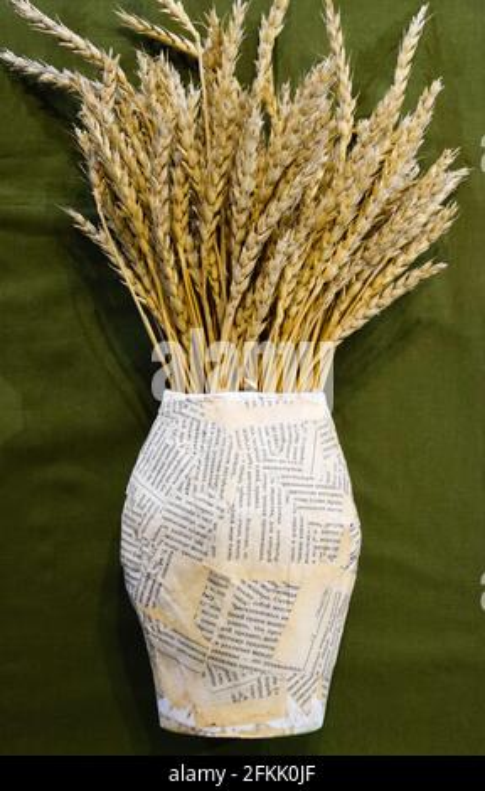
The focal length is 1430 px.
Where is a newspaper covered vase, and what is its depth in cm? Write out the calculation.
Location: (239, 559)
Edges: (239, 734), (243, 394)
Apparent span = √((243 - 239)² + (734 - 394)²) = 340 px
Real span ≈ 21.0 cm
Depth = focal length · real span / apparent span = 1430 · 21.0 / 340 = 88.3 cm
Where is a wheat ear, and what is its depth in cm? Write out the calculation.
Location: (157, 32)
Edges: (117, 12), (197, 54)
Apparent span = √((197 - 117)² + (54 - 12)²) = 90 px
Real span ≈ 6.1 cm
Depth = focal length · real span / apparent span = 1430 · 6.1 / 90 = 96.9 cm
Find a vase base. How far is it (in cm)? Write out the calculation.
Location: (243, 729)
Edges: (160, 722), (322, 724)
Apparent span = √((322 - 160)² + (724 - 722)²) = 162 px
Real span ≈ 10.1 cm
Depth = focal length · real span / apparent span = 1430 · 10.1 / 162 = 89.2 cm
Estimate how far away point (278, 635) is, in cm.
87.8
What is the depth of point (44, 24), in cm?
94.9
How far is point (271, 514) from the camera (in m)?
0.872
